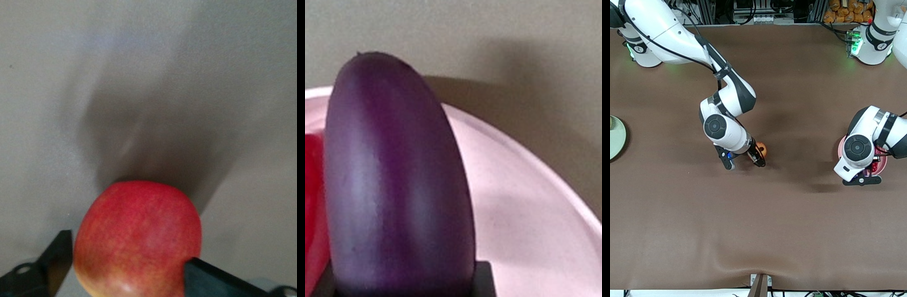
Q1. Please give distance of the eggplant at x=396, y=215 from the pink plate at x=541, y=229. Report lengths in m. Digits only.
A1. 0.083

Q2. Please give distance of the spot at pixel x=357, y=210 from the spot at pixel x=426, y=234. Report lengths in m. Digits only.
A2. 0.017

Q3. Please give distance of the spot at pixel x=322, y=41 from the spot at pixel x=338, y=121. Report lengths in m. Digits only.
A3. 0.088

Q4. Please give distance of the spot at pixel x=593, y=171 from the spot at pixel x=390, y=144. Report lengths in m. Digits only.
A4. 0.089

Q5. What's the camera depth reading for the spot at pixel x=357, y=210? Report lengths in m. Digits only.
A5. 0.120

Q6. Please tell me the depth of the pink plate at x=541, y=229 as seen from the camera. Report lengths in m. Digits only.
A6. 0.186

